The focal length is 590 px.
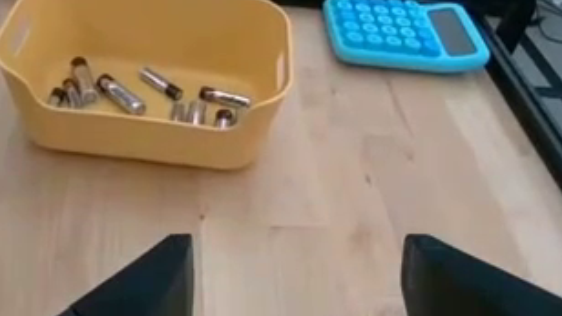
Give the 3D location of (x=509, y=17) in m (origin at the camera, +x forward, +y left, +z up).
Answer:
(0.708, -0.267, 0.165)

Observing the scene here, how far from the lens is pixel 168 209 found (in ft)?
1.365

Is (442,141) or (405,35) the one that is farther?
(405,35)

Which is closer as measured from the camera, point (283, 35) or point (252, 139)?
point (252, 139)

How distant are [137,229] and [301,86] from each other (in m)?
0.226

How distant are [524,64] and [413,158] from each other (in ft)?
7.274

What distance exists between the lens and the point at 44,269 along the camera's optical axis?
0.362 m

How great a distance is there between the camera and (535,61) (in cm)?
252.4

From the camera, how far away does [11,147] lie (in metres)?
0.431

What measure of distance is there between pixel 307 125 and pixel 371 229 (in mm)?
119

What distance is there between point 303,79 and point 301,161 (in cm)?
11.5

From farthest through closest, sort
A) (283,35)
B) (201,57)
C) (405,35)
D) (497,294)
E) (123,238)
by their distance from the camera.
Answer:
(405,35)
(201,57)
(283,35)
(123,238)
(497,294)

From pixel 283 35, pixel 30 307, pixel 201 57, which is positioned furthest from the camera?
pixel 201 57

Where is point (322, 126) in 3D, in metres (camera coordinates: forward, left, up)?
(0.515, -0.035, 0.027)

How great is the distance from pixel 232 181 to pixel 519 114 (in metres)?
0.297

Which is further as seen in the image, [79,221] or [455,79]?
[455,79]

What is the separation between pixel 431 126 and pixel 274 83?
0.515 ft

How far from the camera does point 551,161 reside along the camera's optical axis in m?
0.525

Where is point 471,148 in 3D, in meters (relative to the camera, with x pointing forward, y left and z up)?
(0.529, -0.166, 0.008)

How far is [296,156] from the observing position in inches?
18.94

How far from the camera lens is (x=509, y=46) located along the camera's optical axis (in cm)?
71.9

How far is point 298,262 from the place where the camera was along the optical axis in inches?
15.91

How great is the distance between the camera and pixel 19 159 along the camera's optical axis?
1.388 ft
